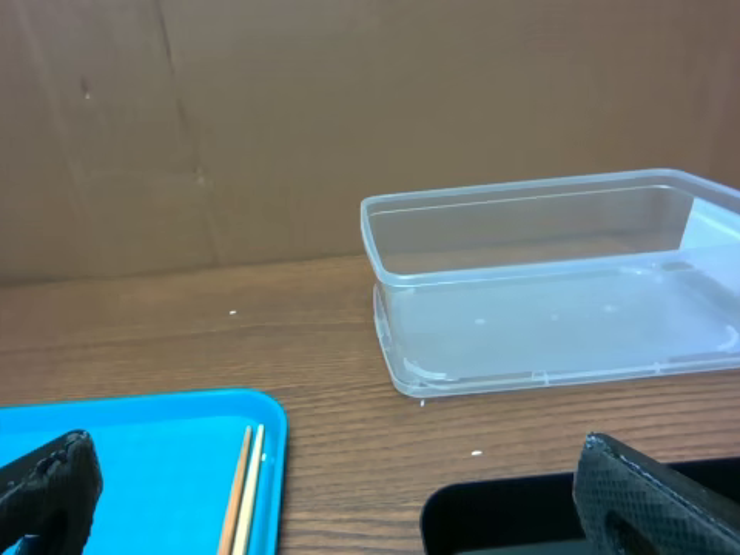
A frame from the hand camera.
The lateral shift required before the jaws line up with the black tray at (494, 521) is 8.3 centimetres right.
In the gripper's forward direction, the gap from the tips to the black tray at (494, 521) measures 11.2 centimetres.
